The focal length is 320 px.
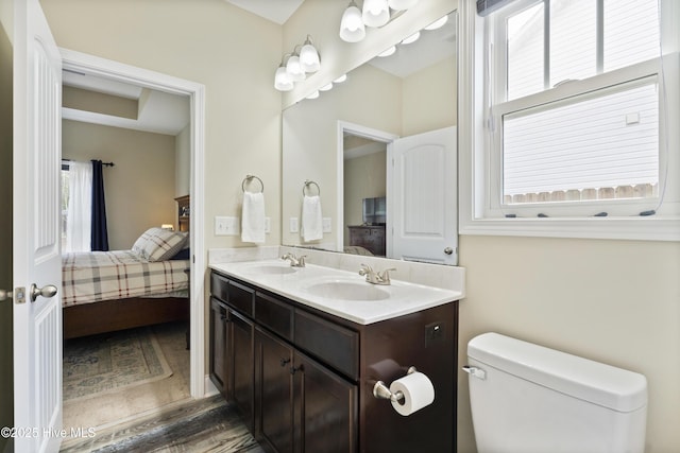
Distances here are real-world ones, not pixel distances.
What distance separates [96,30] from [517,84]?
2.11 metres

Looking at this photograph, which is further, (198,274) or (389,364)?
(198,274)

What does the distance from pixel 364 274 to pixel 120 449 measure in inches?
57.4

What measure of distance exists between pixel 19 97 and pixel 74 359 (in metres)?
2.37

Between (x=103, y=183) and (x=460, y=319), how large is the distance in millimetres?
5657

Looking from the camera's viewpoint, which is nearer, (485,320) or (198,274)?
(485,320)

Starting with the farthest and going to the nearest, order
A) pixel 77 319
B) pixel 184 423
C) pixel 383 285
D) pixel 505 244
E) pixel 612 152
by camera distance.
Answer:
pixel 77 319 → pixel 184 423 → pixel 383 285 → pixel 505 244 → pixel 612 152

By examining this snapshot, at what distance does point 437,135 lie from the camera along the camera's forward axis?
141 centimetres

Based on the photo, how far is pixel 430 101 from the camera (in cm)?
143

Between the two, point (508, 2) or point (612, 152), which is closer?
point (612, 152)

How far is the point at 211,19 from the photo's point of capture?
211 centimetres

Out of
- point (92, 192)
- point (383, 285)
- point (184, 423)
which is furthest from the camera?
point (92, 192)

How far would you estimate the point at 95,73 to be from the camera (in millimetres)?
1784

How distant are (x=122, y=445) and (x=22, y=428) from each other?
0.71m

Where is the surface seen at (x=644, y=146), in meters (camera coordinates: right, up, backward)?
(0.85, 0.22, -0.91)

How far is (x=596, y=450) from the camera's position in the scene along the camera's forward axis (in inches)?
31.2

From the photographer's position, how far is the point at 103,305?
280cm

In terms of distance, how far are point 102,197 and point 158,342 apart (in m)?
3.14

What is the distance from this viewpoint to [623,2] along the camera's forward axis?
96 cm

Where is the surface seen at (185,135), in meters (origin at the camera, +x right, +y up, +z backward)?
(-2.49, 1.47, -5.23)

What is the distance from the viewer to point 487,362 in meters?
1.01

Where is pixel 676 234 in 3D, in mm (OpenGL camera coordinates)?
(837, -21, -809)

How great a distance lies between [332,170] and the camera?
2.04m
